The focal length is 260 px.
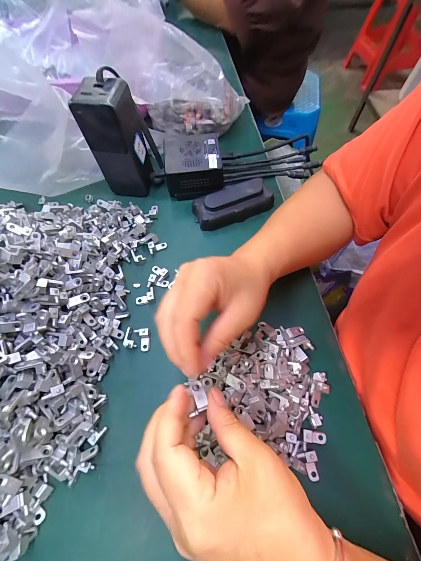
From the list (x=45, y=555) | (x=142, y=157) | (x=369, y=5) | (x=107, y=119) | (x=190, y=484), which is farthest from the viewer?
(x=369, y=5)

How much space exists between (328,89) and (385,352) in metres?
1.685

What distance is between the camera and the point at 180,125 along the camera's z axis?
39.6 centimetres

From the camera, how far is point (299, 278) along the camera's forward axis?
0.305 m

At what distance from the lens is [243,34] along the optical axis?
1.708ft

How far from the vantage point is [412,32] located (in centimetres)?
125.9

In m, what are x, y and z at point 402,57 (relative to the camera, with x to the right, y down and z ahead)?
(0.995, -1.157, 1.336)

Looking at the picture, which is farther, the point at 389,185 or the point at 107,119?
the point at 107,119

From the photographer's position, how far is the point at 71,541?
0.707 ft

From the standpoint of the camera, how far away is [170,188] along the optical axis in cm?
35.9

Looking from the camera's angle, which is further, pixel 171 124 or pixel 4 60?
pixel 171 124

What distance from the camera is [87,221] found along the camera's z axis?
34.2 cm

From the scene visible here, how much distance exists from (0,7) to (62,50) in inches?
10.05

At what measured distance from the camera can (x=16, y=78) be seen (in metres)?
0.322

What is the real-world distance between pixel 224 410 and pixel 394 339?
16.0cm

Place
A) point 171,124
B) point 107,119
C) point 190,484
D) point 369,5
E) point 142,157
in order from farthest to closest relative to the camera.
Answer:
point 369,5, point 171,124, point 142,157, point 107,119, point 190,484

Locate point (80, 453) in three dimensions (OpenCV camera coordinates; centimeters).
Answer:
(-11.7, 15.5, 23.3)

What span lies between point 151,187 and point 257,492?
1.225ft

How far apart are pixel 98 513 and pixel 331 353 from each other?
26.1 centimetres

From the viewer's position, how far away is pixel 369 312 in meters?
0.241

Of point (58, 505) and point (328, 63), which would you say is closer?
point (58, 505)

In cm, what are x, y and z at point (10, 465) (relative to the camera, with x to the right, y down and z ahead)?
(-16.0, 14.8, 20.8)

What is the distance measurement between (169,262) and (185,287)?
0.496ft
